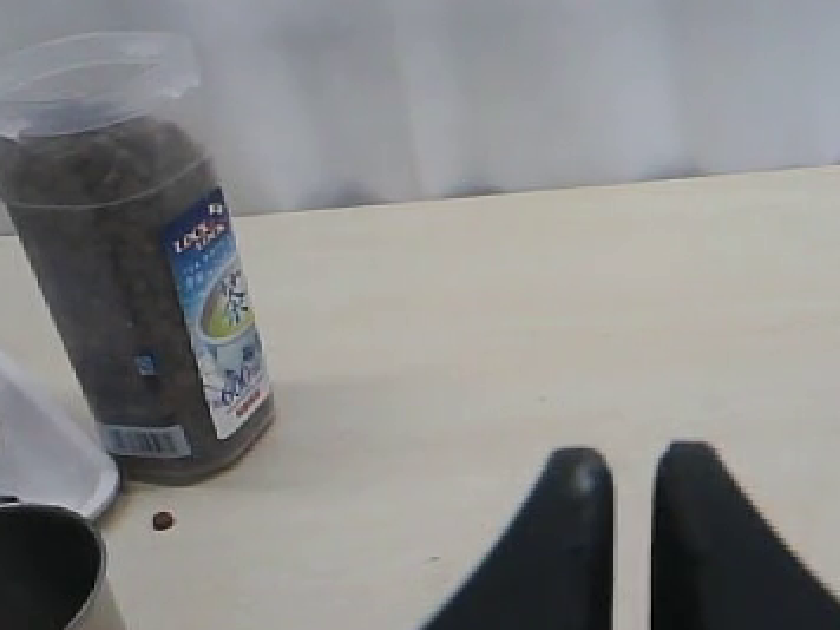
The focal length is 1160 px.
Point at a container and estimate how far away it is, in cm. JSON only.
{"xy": [83, 121], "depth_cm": 40.5}
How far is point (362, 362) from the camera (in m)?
0.553
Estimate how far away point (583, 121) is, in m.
0.699
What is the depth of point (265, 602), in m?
0.413
